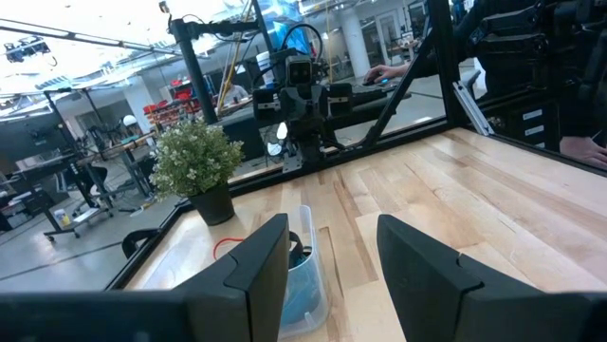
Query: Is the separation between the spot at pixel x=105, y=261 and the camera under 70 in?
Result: nope
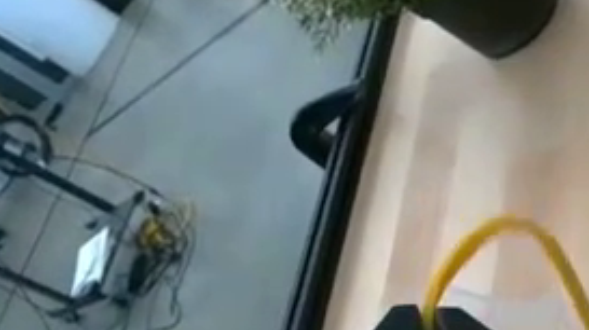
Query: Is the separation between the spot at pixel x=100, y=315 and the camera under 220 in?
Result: yep
